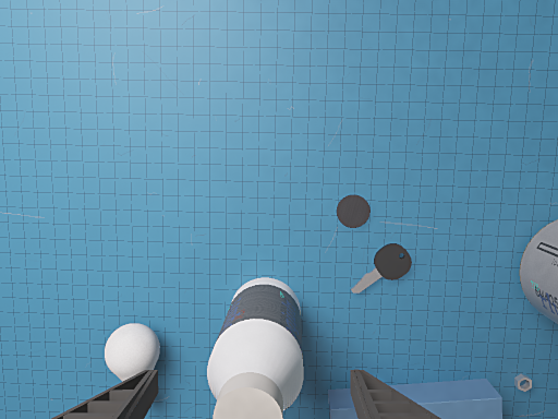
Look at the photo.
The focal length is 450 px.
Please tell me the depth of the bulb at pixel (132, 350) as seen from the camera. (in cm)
29

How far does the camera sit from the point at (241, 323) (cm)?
24

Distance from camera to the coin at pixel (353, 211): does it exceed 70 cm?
nope

